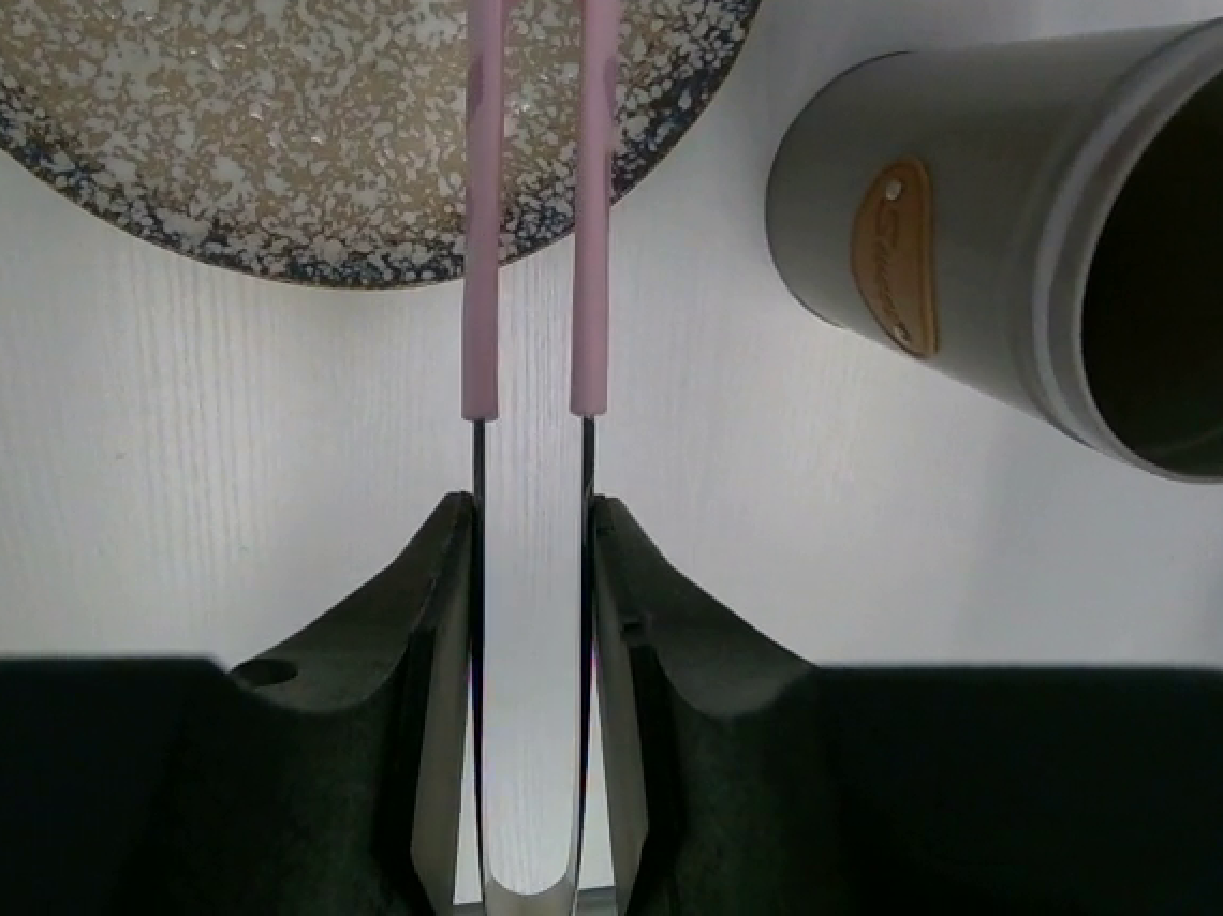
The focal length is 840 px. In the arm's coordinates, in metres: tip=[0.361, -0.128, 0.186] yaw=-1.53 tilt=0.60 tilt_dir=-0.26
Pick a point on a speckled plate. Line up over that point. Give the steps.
Speckled plate: at (226, 67)
Spot straight below the gripper: (452, 328)
Gap right in the picture ~ -0.070 m
Gap up in the picture ~ 0.087 m
Picture right, in the arm's axes = (cos(yaw), sin(yaw)) = (cos(-1.53), sin(-1.53)) = (0.041, -0.999)
Picture up, in the arm's axes = (-sin(yaw), cos(yaw)) = (0.999, 0.041)
Move = gap right * picture right + gap up * picture up = -0.070 * (0.041, -0.999) + 0.087 * (0.999, 0.041) = (0.084, 0.073) m
Target = tip + move = (0.361, -0.128) + (0.084, 0.073) = (0.445, -0.055) m
Length of the move = sqrt(0.084**2 + 0.073**2) = 0.111 m
Lined up to begin with (within 0.02 m)? 0.111 >= 0.02, so no
